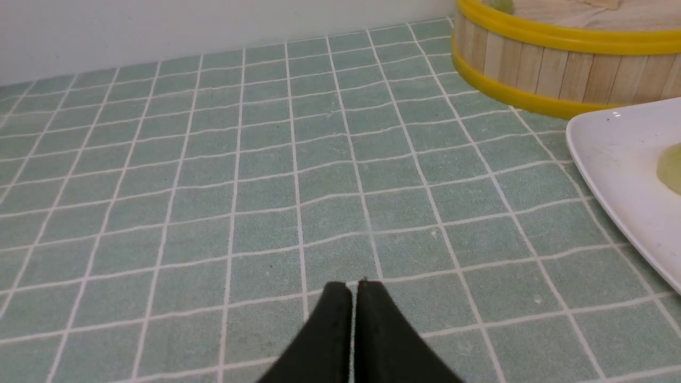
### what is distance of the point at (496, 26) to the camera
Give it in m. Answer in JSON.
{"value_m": 0.385}

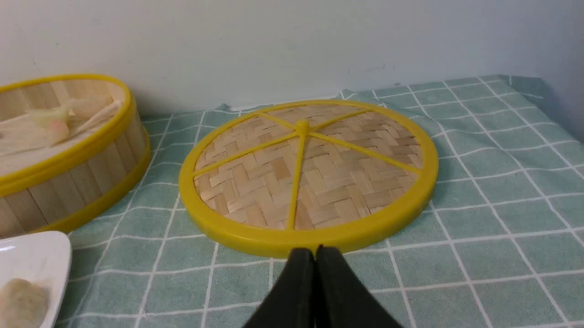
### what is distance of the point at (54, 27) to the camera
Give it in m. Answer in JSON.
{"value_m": 0.515}

